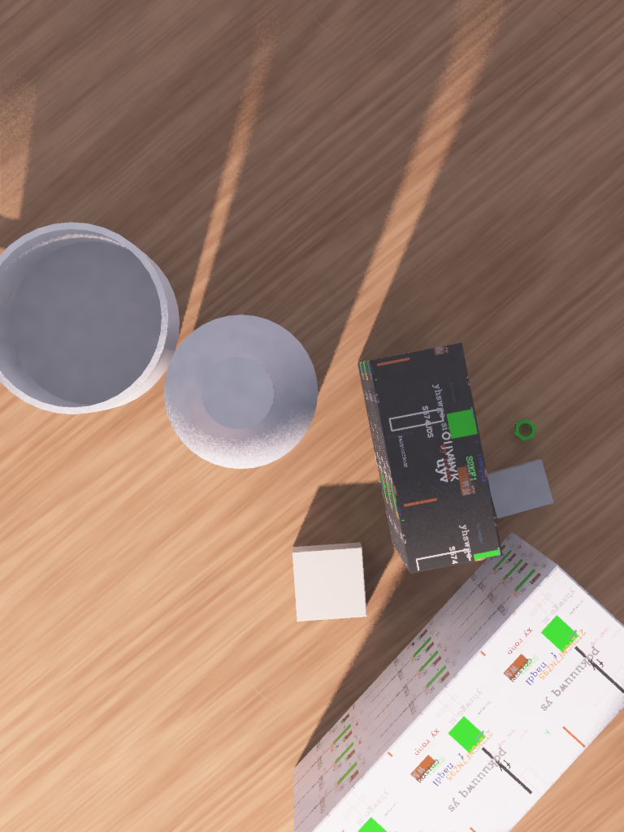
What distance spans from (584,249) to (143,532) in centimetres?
26.0

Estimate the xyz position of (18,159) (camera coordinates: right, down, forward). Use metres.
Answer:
(-0.145, -0.127, 1.200)

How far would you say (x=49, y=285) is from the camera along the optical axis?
3.929 feet

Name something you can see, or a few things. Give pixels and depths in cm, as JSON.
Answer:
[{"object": "nut", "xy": [530, 435], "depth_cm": 119.9}, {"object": "box", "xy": [430, 458], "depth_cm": 101.2}]

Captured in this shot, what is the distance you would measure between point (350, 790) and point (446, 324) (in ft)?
0.957

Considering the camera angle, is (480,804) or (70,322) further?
(70,322)

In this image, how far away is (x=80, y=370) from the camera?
119.8 centimetres

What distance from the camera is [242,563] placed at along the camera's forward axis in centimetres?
120.5

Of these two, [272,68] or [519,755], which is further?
[272,68]

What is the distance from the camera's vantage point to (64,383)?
1198 mm

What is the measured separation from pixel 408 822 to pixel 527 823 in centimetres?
22.5

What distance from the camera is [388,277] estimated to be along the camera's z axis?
1.203 m

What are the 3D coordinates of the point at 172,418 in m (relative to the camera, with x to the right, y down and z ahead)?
(-0.061, 0.001, 1.060)

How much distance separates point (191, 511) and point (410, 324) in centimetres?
14.3

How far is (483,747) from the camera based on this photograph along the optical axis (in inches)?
39.22

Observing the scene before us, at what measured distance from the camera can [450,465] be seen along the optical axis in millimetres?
1012

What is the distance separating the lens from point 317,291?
1.203 meters
